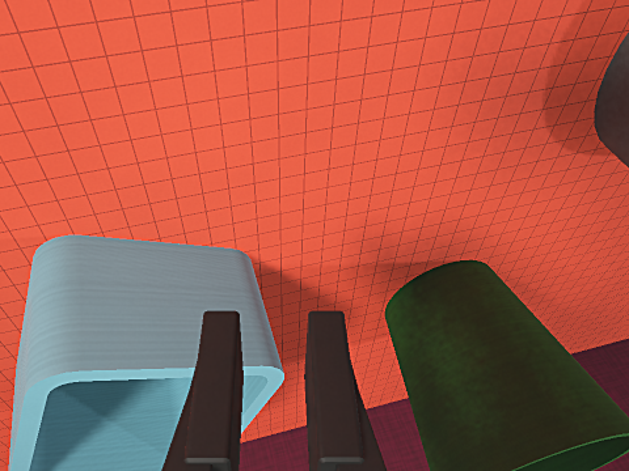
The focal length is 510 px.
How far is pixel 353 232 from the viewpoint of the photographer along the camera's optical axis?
22.4cm

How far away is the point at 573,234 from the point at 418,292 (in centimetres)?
9.2

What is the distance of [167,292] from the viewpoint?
0.177 metres

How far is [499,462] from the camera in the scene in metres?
0.203

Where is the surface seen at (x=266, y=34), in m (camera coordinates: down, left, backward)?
(-0.057, 0.014, -0.143)

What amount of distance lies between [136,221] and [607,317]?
1.172 feet

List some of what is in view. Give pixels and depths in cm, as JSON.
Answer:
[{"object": "bin", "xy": [126, 334], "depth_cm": 15.8}, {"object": "cup", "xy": [497, 380], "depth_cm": 22.0}]

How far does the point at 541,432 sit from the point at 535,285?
13.3cm

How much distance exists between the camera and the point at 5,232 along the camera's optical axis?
165mm

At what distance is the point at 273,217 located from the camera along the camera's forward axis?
20.1cm

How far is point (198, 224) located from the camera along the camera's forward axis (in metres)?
0.191

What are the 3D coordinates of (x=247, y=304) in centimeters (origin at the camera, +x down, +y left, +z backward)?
(2.6, 2.5, -19.0)

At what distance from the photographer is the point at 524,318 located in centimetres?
24.5

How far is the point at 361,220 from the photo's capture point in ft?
0.720

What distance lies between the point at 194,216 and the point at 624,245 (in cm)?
25.6
